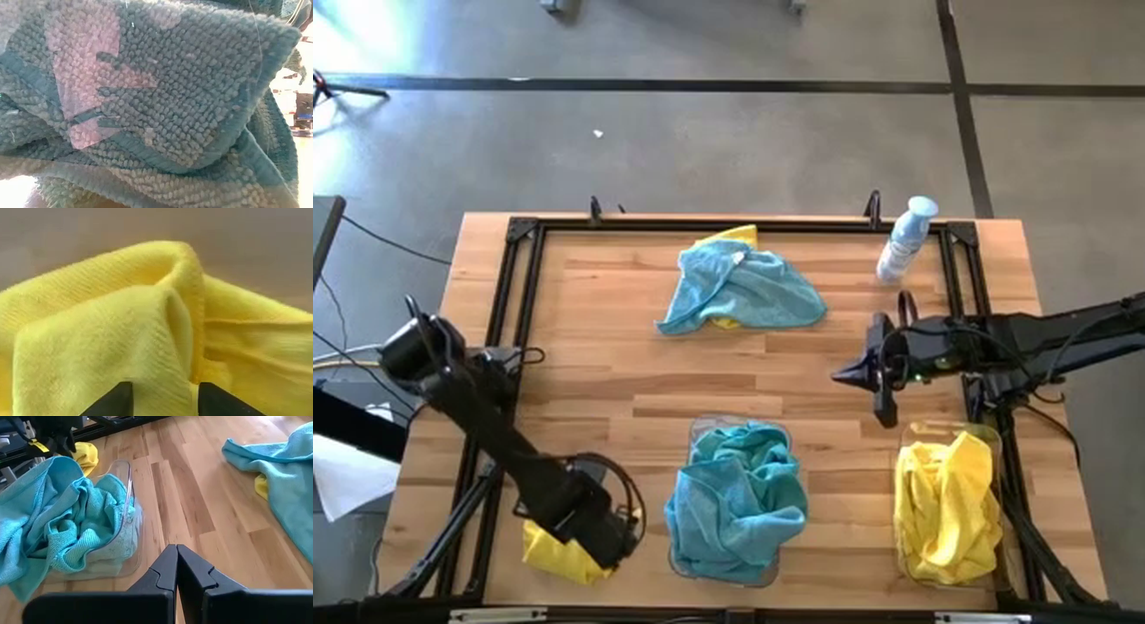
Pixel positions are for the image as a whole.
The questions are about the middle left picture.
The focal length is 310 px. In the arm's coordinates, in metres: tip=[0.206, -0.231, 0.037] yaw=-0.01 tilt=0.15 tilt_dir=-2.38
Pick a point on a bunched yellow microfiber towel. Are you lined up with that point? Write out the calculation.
Bunched yellow microfiber towel: at (149, 331)
Going straight down, the gripper lands at: (169, 398)
Error right in the image: about -0.007 m
Error up in the image: about 0.025 m
Image right, in the arm's axes = (cos(yaw), sin(yaw)) = (cos(-0.01), sin(-0.01)) = (1.000, -0.010)
Image up, in the arm's axes = (-sin(yaw), cos(yaw)) = (0.010, 1.000)
Move = error right * image right + error up * image up = -0.007 * (1.000, -0.010) + 0.025 * (0.010, 1.000) = (-0.007, 0.025) m
Target = tip + move = (0.206, -0.231) + (-0.007, 0.025) = (0.199, -0.206) m
Distance to move = sqrt((-0.007)^2 + 0.025^2) = 0.026 m
Lined up (within 0.02 m)? 0.026 >= 0.02, so no
